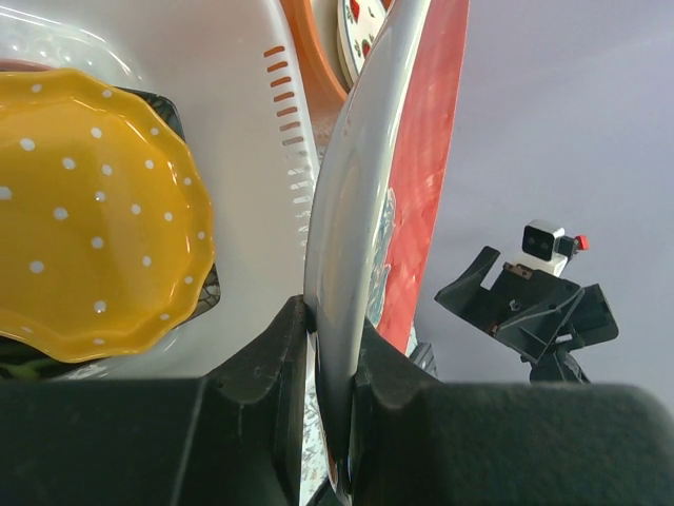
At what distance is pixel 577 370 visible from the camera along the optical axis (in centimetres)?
52.3

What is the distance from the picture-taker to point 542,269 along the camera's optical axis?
0.508 metres

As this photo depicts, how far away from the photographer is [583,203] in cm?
70.0

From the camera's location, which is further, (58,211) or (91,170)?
(91,170)

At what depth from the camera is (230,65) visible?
336 mm

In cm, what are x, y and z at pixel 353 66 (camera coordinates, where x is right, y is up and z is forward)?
(2.9, 22.7, 49.2)

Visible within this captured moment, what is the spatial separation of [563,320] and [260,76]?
407 millimetres

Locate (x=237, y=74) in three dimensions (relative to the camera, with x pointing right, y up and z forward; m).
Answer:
(-0.075, 0.149, 0.336)

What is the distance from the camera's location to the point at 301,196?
1.106 ft

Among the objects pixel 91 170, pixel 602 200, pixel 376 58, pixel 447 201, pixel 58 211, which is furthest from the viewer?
pixel 447 201

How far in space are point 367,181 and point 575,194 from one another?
73.9cm

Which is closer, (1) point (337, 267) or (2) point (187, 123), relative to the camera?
(1) point (337, 267)

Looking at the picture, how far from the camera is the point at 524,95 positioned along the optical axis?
27.41 inches

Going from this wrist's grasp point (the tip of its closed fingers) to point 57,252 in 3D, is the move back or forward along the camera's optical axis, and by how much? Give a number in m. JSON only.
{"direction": "forward", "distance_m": 0.116}

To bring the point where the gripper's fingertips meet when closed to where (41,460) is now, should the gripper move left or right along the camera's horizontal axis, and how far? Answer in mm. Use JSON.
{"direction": "left", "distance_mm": 20}

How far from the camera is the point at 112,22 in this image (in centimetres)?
33.5

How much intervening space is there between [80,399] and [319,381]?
8.0 centimetres

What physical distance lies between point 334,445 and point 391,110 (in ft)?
0.272

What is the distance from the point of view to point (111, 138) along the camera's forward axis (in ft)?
1.003

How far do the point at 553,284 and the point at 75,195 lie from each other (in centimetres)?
48.1

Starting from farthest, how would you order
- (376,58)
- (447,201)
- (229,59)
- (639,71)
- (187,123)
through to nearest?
(447,201) → (639,71) → (187,123) → (229,59) → (376,58)

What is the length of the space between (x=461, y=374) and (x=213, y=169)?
2.520ft

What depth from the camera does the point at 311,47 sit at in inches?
12.69

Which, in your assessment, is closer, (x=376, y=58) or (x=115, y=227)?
(x=376, y=58)

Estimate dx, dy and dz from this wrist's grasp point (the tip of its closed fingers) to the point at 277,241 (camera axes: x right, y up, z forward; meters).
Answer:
(-0.042, 0.031, 0.200)

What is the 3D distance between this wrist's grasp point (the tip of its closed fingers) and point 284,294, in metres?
0.207

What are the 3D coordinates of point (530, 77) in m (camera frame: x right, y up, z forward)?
(0.337, 0.300, 0.684)
